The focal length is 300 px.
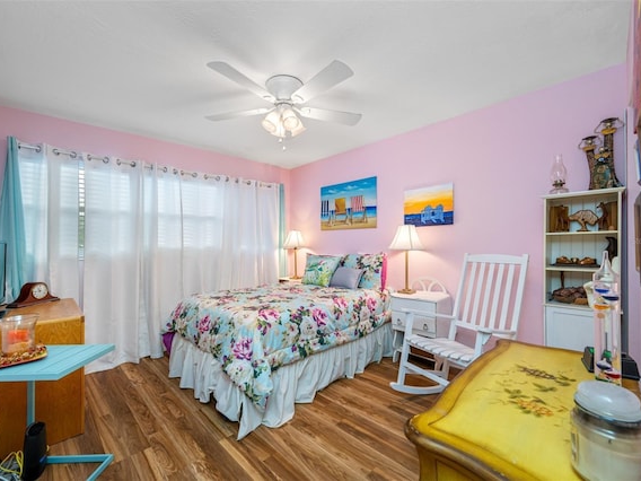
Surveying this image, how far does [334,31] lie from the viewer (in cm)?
172

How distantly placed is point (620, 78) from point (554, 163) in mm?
627

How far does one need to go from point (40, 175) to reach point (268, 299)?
2.33 metres

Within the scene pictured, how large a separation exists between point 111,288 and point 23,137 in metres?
1.53

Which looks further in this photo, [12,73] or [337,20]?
[12,73]

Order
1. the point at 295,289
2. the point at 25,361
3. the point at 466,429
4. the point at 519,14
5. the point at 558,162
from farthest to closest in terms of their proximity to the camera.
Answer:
the point at 295,289 → the point at 558,162 → the point at 519,14 → the point at 25,361 → the point at 466,429

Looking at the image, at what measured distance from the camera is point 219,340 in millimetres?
2141

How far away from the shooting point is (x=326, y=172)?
4.18 m

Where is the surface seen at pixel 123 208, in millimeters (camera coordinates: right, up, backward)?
(-2045, 332, -3070)

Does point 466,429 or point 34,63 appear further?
point 34,63

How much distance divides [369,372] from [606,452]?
7.96 ft

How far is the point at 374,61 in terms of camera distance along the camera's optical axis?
200 centimetres

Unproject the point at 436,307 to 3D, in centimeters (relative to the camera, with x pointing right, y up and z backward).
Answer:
(102, -59, -272)

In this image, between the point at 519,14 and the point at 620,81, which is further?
the point at 620,81

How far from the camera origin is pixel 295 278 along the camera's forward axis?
13.6 feet

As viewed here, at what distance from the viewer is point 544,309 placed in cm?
224

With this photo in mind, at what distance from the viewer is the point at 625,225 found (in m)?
1.98

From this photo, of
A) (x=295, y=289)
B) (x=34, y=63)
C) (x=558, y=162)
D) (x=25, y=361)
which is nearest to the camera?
(x=25, y=361)

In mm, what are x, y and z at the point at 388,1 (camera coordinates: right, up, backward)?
(337, 1189, -1524)

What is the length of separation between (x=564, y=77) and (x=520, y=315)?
1844mm

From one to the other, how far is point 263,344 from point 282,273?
8.01ft

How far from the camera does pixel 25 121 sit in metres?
2.60

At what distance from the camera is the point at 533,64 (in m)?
2.11
